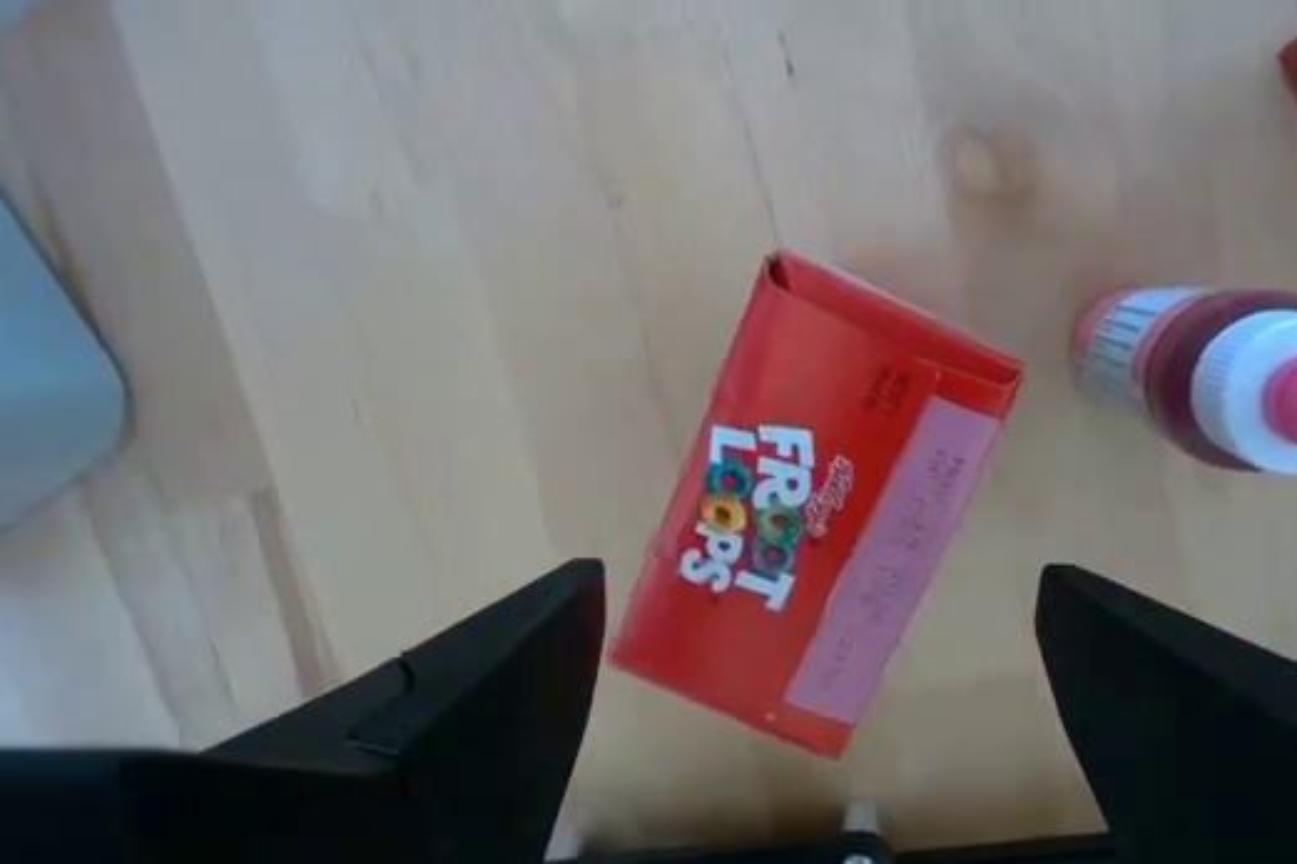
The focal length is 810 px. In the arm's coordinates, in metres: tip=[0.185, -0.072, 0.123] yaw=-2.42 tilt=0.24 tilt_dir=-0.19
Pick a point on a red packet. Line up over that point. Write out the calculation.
Red packet: pixel (862, 402)
Going straight down, the gripper lands at: (824, 563)
Offset right in the image ~ 0.006 m
Offset up in the image ~ 0.025 m
Image right, in the arm's axes = (cos(yaw), sin(yaw)) = (cos(-2.42), sin(-2.42)) = (-0.751, -0.661)
Image up, in the arm's axes = (-sin(yaw), cos(yaw)) = (0.661, -0.751)
Move = offset right * image right + offset up * image up = 0.006 * (-0.751, -0.661) + 0.025 * (0.661, -0.751) = (0.012, -0.023) m
Goal = tip + move = (0.185, -0.072) + (0.012, -0.023) = (0.197, -0.095) m
Distance to move = sqrt(0.012**2 + (-0.023)**2) = 0.026 m
Already lined up (within 0.02 m)? 0.026 >= 0.02, so no
